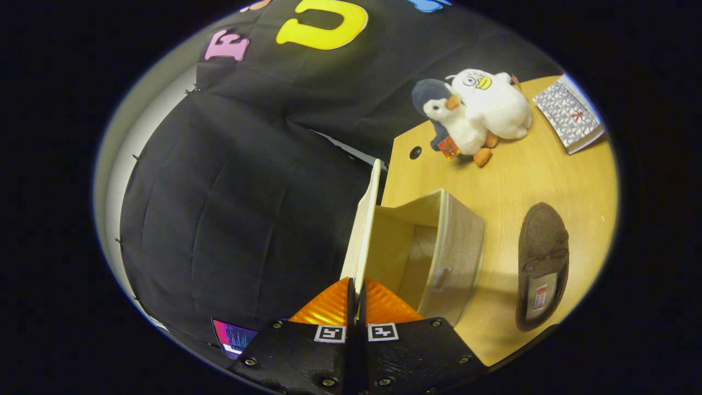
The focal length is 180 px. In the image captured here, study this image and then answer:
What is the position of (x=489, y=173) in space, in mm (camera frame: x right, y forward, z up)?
(291, 310, 78)

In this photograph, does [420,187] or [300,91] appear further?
[300,91]

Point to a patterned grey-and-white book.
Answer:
(570, 112)

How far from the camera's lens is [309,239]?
85.4 cm

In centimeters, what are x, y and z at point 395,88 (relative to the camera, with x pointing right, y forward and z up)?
(14.0, 50.8, 48.3)

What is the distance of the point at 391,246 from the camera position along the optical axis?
37.9cm

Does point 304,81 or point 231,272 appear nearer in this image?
point 304,81

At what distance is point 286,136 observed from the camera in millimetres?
825

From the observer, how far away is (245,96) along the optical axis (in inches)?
25.89

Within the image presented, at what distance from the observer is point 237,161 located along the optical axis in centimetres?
71.8

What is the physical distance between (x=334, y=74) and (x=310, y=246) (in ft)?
2.898

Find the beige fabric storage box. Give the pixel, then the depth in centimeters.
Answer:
[449,247], 19.7 centimeters

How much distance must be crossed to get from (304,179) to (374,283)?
81.1 cm

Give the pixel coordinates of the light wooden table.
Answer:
(548, 170)

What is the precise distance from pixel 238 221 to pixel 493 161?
0.962 m

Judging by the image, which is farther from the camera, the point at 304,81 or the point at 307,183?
the point at 307,183

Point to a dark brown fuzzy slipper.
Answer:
(542,263)

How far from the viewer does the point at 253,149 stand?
753mm

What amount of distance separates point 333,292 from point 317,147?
2.962 feet

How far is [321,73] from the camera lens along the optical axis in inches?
19.87

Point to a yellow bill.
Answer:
(483, 84)

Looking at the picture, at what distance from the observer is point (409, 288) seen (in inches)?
14.53
